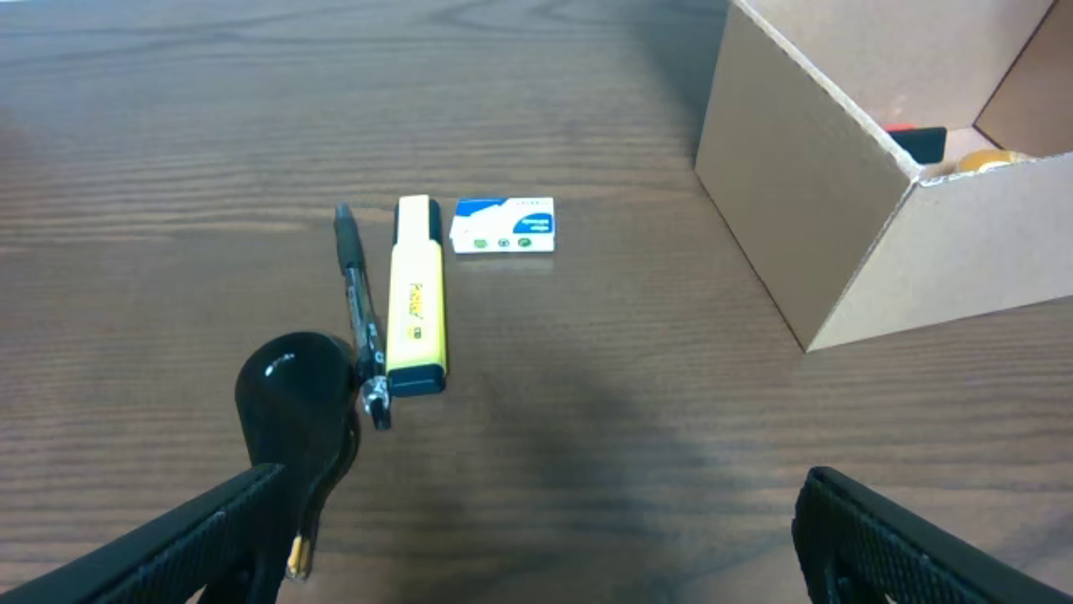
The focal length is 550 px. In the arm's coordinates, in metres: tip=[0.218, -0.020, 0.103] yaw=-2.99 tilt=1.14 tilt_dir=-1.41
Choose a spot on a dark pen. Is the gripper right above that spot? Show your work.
Dark pen: at (371, 369)
Spot straight below the gripper: below the image
Gap right in the image ~ -0.074 m
Gap up in the image ~ 0.091 m
Image right, in the arm's axes = (cos(yaw), sin(yaw)) = (cos(-2.99), sin(-2.99)) = (-0.989, -0.151)
Image up, in the arm's axes = (-sin(yaw), cos(yaw)) = (0.151, -0.989)
Move = gap right * image right + gap up * image up = -0.074 * (-0.989, -0.151) + 0.091 * (0.151, -0.989) = (0.087, -0.079) m
Target = tip + move = (0.218, -0.020) + (0.087, -0.079) = (0.305, -0.099) m
Length of the move = sqrt(0.087**2 + (-0.079)**2) = 0.118 m
Lined up (within 0.02 m)? 0.118 >= 0.02, so no
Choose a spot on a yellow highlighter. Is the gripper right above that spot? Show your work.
Yellow highlighter: at (414, 304)
Spot straight below the gripper: below the image
Gap right in the image ~ -0.059 m
Gap up in the image ~ 0.123 m
Image right, in the arm's axes = (cos(yaw), sin(yaw)) = (cos(-2.99), sin(-2.99)) = (-0.989, -0.151)
Image up, in the arm's axes = (-sin(yaw), cos(yaw)) = (0.151, -0.989)
Move = gap right * image right + gap up * image up = -0.059 * (-0.989, -0.151) + 0.123 * (0.151, -0.989) = (0.077, -0.113) m
Target = tip + move = (0.218, -0.020) + (0.077, -0.113) = (0.295, -0.133) m
Length of the move = sqrt(0.077**2 + (-0.113)**2) = 0.137 m
Lined up (within 0.02 m)? 0.137 >= 0.02, so no
